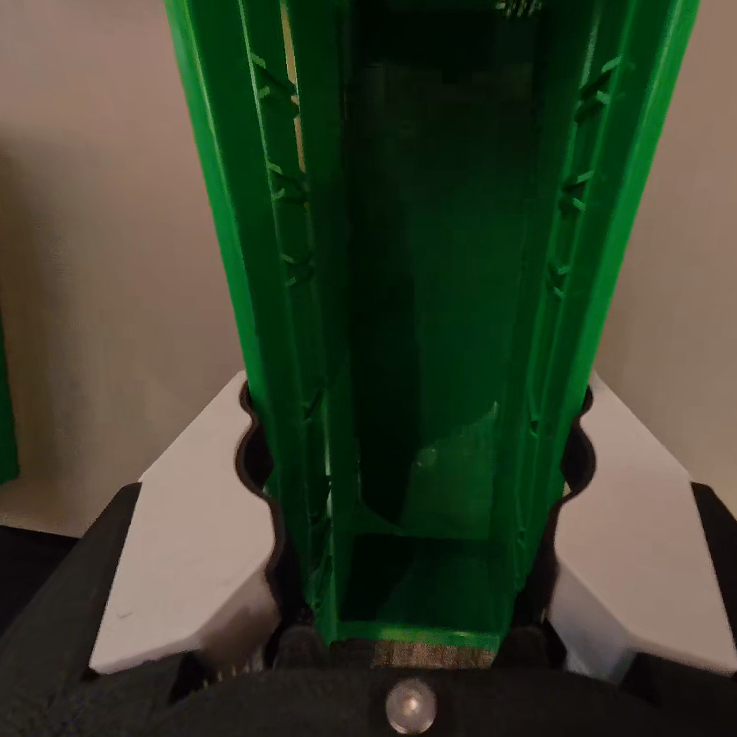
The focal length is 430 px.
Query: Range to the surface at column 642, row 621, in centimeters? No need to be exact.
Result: Somewhere near 5 cm.
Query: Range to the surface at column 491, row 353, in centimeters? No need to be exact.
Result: Somewhere near 19 cm.
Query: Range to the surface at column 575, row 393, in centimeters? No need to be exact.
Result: Somewhere near 11 cm.
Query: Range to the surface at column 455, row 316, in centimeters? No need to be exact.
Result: Somewhere near 19 cm.
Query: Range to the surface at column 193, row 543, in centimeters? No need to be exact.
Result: Somewhere near 7 cm.
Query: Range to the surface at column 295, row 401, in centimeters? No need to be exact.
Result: Somewhere near 14 cm.
